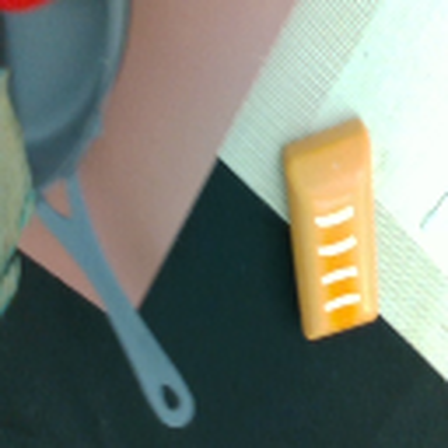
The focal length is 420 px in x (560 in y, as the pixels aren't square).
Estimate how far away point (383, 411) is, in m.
0.335
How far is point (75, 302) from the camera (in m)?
0.286
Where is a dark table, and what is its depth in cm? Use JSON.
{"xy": [264, 376], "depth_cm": 31.5}
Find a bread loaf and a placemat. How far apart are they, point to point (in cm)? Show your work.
Bread loaf: pixel (334, 229), depth: about 25.0 cm
Placemat: pixel (376, 89), depth: about 25.4 cm
Difference in the image plane: about 6.7 cm
Depth difference = 25.4 - 25.0 = 0.4 cm
Distance = sqrt(difference in the image plane^2 + depth difference^2) = sqrt(6.7^2 + 0.4^2) = 6.7 cm
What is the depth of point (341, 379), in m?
0.322
